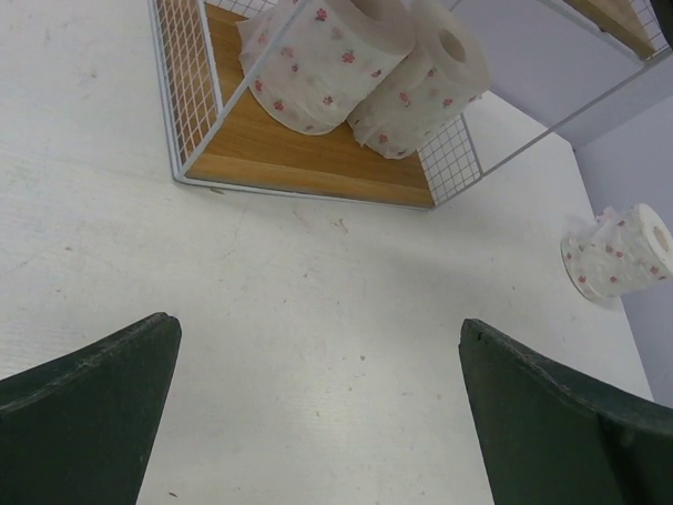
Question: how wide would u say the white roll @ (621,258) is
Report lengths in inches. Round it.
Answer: About 6 inches.

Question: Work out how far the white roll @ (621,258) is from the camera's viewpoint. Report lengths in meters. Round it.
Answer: About 0.65 meters.

